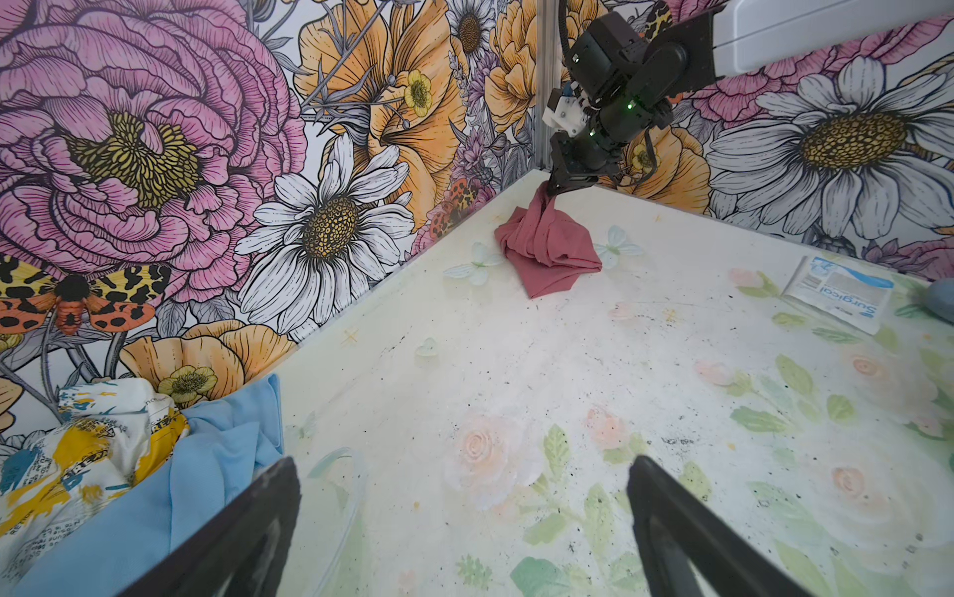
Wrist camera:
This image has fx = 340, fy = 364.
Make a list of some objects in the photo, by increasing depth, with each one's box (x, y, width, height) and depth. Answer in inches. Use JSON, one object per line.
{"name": "light blue cloth", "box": [13, 375, 271, 222], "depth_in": 15.9}
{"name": "white blue plastic packet", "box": [783, 256, 111, 78], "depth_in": 17.9}

